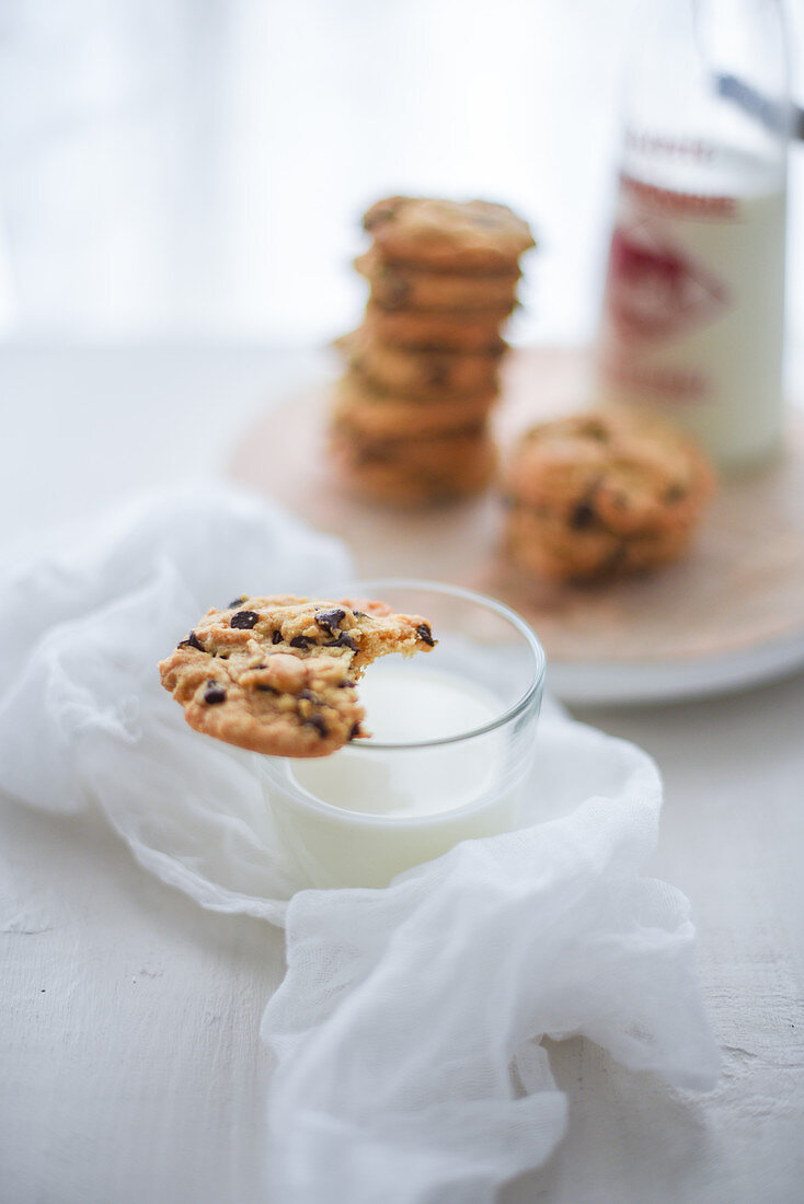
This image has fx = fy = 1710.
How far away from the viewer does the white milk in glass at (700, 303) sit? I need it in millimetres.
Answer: about 680mm
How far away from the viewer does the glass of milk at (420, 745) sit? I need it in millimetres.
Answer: about 457mm
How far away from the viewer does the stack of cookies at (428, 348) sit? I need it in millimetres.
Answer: about 658mm
